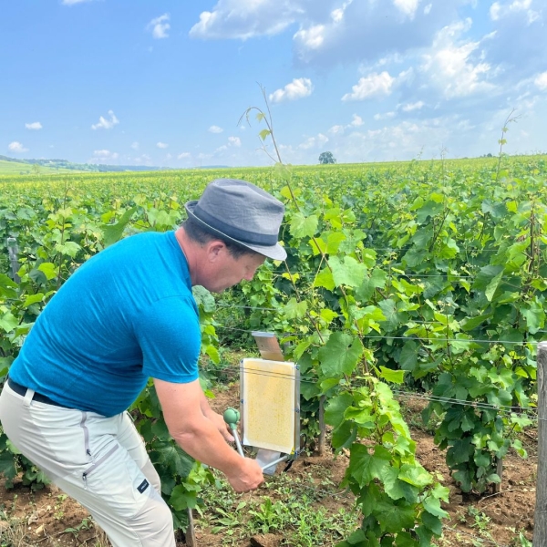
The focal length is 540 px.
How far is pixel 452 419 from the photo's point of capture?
314 cm

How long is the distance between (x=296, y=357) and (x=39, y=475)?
203 cm

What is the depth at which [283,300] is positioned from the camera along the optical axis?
19.1 ft

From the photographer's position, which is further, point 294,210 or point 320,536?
point 294,210

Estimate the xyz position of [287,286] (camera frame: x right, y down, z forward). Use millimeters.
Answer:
(177, 166, 6715)

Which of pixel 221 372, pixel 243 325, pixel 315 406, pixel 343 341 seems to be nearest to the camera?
pixel 343 341

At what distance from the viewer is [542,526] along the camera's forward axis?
6.73ft

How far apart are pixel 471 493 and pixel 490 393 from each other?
34.7 inches

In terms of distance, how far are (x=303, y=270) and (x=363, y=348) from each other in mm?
3838

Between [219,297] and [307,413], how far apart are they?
4010 millimetres

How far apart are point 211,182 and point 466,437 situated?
2.31 metres

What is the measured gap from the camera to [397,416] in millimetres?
2213

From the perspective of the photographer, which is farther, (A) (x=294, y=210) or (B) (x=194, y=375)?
(A) (x=294, y=210)

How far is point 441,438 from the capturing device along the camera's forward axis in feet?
12.1

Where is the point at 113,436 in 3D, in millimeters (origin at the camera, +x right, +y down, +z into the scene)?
(-615, 625, 2061)

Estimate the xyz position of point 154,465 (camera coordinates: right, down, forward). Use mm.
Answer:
(-634, 1023, 2859)

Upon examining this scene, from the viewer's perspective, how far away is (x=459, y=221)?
585 cm

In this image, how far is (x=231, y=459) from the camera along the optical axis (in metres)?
1.87

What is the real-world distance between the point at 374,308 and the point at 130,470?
118cm

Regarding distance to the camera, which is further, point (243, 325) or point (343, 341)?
point (243, 325)

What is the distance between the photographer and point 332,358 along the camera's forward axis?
7.13ft

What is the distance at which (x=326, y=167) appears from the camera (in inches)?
2208

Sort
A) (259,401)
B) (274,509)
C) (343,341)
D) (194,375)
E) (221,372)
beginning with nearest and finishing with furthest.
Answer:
1. (194,375)
2. (343,341)
3. (259,401)
4. (274,509)
5. (221,372)
